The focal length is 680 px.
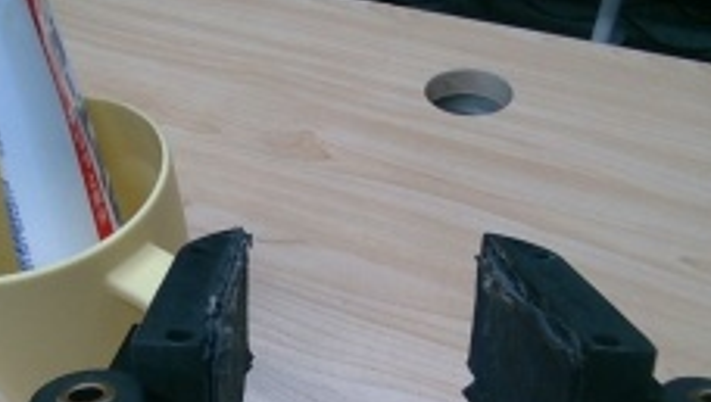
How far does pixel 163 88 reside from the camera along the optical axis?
0.415m

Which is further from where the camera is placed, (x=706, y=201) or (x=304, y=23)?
(x=304, y=23)

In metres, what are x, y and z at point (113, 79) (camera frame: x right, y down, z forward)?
(-0.152, -0.076, 0.425)

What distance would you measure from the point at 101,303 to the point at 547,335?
5.12 inches

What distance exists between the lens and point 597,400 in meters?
0.075

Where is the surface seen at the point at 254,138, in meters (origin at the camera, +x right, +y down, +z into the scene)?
(-0.056, -0.034, 0.371)

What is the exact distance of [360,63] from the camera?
0.428 m

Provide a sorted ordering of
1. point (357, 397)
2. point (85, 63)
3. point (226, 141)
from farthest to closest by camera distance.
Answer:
point (85, 63)
point (226, 141)
point (357, 397)

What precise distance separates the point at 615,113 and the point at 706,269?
11.6 centimetres

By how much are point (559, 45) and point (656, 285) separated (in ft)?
0.653

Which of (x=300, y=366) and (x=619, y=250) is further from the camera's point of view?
(x=619, y=250)

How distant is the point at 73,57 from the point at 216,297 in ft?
1.366

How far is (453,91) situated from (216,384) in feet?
1.211

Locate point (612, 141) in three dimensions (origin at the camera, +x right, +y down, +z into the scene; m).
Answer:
(0.131, -0.030, 0.361)

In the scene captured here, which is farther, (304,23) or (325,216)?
(304,23)

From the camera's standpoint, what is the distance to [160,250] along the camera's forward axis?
0.588 feet

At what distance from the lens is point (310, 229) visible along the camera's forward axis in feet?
1.036

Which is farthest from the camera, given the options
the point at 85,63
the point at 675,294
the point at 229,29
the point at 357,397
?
the point at 229,29

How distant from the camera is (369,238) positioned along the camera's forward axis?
31.0cm

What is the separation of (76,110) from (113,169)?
49 mm

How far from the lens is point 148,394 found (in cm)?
7.1

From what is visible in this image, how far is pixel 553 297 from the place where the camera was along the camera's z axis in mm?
85

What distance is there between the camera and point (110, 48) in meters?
0.456
